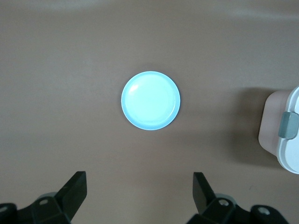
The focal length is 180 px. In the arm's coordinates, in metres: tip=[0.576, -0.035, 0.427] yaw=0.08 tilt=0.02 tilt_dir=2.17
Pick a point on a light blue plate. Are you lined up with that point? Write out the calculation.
Light blue plate: at (150, 100)
Where the gripper would land: (149, 123)
Error right in the picture ≈ 0.006 m
Error up in the picture ≈ 0.075 m
Picture right, in the arm's axes = (cos(yaw), sin(yaw)) = (cos(0.08), sin(0.08)) = (0.997, 0.080)
Picture up, in the arm's axes = (-sin(yaw), cos(yaw)) = (-0.080, 0.997)
Move = error right × picture right + error up × picture up = 0.006 × (0.997, 0.080) + 0.075 × (-0.080, 0.997) = (0.000, 0.075) m
Goal = tip + move = (0.576, -0.035) + (0.000, 0.075) = (0.576, 0.040) m
Length of the move = √(0.000² + 0.075²) = 0.075 m
Lined up (within 0.02 m)? 0.075 ≥ 0.02, so no
